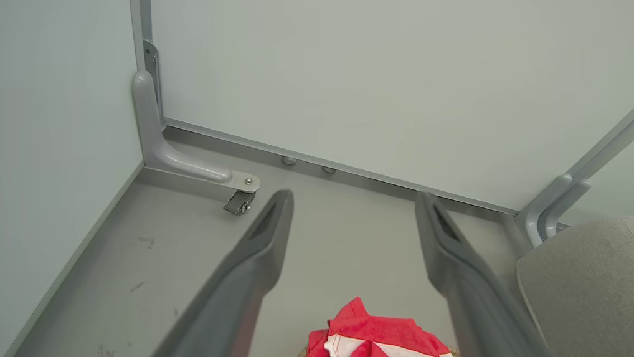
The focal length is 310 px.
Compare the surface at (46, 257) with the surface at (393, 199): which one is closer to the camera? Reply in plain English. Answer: The surface at (46, 257) is closer.
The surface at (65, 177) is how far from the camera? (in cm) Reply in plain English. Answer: Close to 37.3 centimeters.
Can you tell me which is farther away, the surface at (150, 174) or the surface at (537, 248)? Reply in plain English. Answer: The surface at (150, 174) lies farther out.
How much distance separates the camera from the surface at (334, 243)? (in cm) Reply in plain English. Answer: It's 65.6 centimeters away.
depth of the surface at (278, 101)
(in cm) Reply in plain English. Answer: Looks like 62.0 centimeters.
